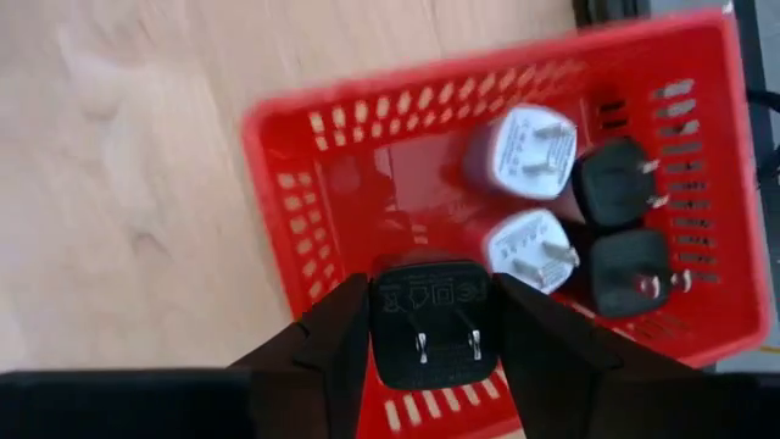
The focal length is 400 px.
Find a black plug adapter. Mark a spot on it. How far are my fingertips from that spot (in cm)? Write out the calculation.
Where the fingertips would meet: at (430, 289), depth ~ 10.9 cm
Black plug adapter: at (434, 306), depth ~ 9.3 cm
Forward = object depth - fingertip depth = 9.3 - 10.9 = -1.6 cm
Right of the fingertips ~ -0.1 cm
Down from the fingertips ~ 0.1 cm
Total distance = sqrt(forward**2 + right**2 + down**2) = sqrt((-1.6)**2 + (-0.1)**2 + 0.1**2) = 1.6 cm
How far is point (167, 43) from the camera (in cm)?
14.7
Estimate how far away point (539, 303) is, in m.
0.09
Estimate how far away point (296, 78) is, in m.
0.15
